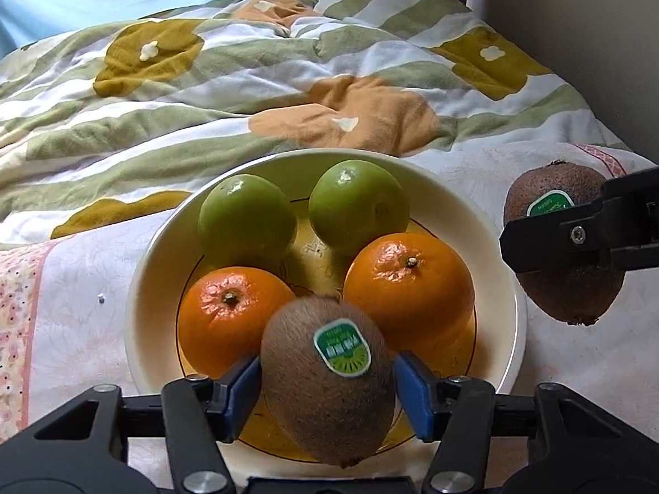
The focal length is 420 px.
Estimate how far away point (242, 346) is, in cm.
17.1
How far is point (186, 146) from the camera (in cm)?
57.6
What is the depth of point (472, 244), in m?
0.227
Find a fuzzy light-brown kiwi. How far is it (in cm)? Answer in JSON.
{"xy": [340, 418], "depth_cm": 12.2}
